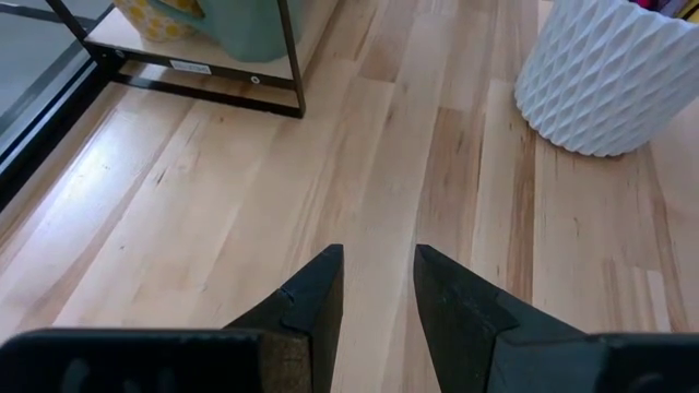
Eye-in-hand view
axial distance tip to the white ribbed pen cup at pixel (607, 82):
151 mm.
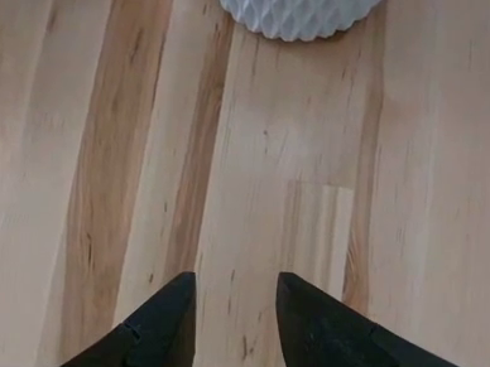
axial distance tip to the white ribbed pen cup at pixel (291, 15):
163 mm.
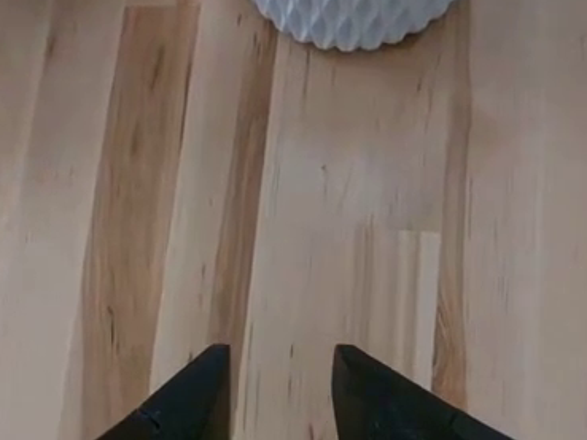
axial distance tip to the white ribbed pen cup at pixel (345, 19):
162 mm.
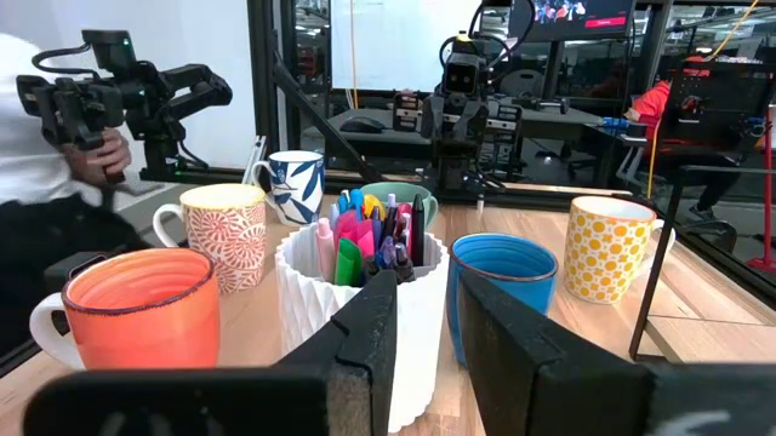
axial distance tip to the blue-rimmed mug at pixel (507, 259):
224 mm.
